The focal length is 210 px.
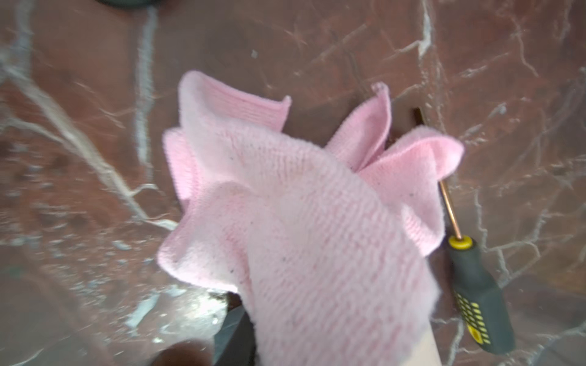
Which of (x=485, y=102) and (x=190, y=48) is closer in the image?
(x=190, y=48)

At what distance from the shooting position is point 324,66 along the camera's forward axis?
0.413ft

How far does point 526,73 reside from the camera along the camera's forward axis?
141 millimetres

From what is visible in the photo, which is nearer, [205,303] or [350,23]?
[350,23]

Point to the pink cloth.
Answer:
[301, 222]

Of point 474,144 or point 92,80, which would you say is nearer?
point 92,80

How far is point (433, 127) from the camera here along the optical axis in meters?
0.142

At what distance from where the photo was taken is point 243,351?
6.4 cm

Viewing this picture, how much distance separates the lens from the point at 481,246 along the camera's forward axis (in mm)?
170

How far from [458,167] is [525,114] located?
0.058 meters

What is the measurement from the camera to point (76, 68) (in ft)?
0.369

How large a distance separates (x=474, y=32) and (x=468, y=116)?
4.9cm

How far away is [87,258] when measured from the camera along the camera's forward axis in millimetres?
136

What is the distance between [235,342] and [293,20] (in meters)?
0.146

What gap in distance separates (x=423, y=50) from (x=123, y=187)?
206 millimetres

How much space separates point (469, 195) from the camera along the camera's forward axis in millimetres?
158

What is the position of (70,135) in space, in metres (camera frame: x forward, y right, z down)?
(0.119, -0.127, -0.024)

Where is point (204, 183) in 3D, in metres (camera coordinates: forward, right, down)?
(0.114, -0.047, 0.002)
